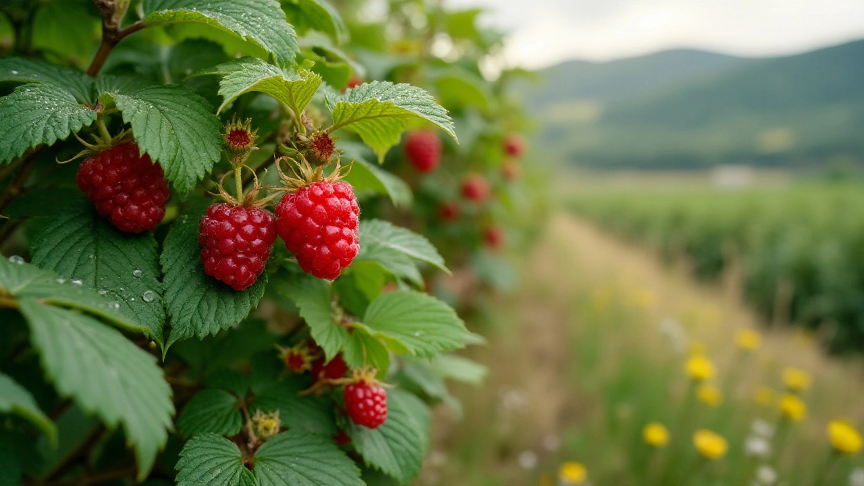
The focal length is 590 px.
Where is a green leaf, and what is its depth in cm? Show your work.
Location: (102, 376)
Edge pixels: (23, 298), (167, 439)
Span in pixels = √((167 − 23)² + (439 − 298)²) = 202 px
Real span ≈ 3.8 cm
Distance from the camera = focal length × real span / span in pixels = 590 × 3.8 / 202 = 11.1 cm
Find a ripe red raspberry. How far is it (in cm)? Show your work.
Location: (320, 227)
Edge pixels: (313, 182), (329, 279)
Span in pixels = √((329 − 313)² + (279 − 182)²) = 98 px
Real span ≈ 2.4 cm
Distance from the camera = focal length × real span / span in pixels = 590 × 2.4 / 98 = 14.4 cm
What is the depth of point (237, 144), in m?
0.148
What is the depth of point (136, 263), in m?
0.146
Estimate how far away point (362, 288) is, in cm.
20.0
